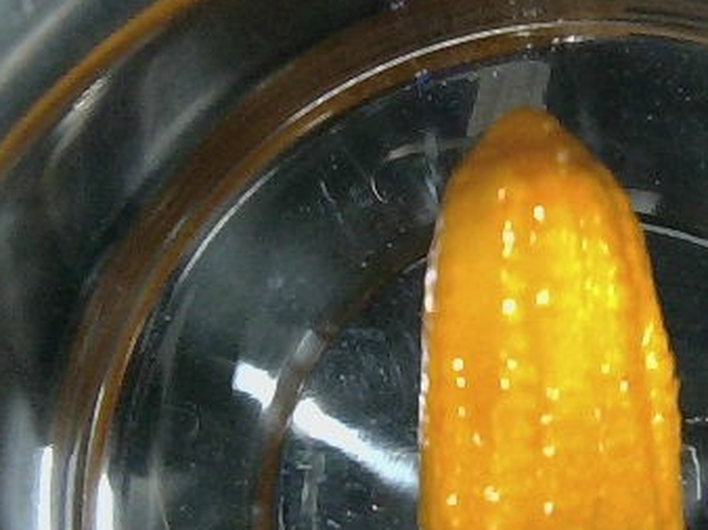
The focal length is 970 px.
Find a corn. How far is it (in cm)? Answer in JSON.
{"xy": [551, 518], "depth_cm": 16.2}
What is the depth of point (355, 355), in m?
0.196
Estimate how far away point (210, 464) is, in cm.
19.4
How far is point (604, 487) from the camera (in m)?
0.163
